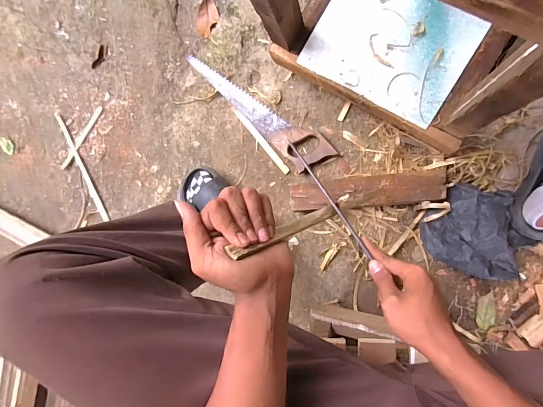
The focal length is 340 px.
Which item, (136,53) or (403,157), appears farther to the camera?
(136,53)

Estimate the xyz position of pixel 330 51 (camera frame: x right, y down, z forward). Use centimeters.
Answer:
(11.4, -29.3, 65.2)

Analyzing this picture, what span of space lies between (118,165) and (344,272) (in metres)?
0.642

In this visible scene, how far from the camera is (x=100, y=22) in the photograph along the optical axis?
95.0cm

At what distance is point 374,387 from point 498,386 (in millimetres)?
125

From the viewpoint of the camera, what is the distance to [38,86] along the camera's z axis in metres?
0.999

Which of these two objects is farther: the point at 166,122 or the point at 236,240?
the point at 166,122

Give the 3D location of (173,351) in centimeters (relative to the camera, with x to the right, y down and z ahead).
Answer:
(-9.7, 14.9, 35.3)

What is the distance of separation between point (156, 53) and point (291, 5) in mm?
468

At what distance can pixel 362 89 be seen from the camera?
63.9cm

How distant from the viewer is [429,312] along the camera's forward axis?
14.15 inches

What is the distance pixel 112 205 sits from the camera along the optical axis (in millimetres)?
935

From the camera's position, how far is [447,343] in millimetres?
345

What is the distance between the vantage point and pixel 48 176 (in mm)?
1000

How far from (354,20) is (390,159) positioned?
285 mm

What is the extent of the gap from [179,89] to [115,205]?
0.345 meters

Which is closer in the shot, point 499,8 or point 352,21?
point 499,8

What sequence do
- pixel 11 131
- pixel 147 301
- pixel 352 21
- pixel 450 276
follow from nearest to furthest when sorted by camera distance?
pixel 147 301, pixel 352 21, pixel 450 276, pixel 11 131

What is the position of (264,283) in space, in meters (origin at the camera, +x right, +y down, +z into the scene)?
(-0.006, 0.071, 0.305)

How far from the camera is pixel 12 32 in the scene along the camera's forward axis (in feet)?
3.358

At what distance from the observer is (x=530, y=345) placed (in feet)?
2.204

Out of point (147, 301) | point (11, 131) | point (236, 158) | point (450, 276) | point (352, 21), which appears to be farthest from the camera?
point (11, 131)

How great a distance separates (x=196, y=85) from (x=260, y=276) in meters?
0.694
